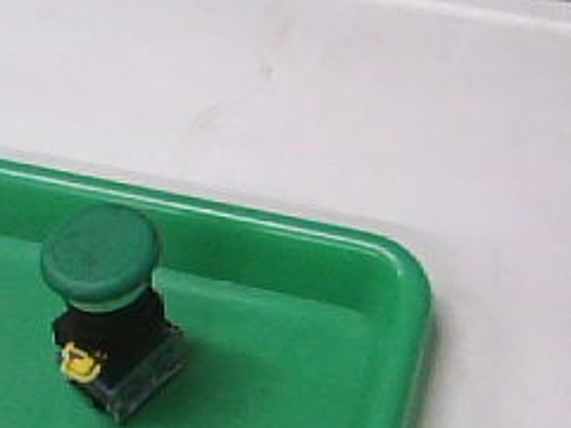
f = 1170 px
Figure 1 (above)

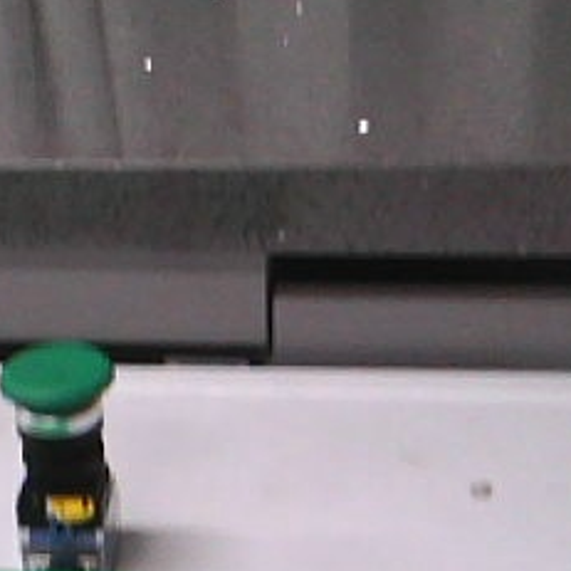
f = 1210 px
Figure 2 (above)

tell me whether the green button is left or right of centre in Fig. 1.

Left.

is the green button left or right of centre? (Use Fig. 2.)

Left.

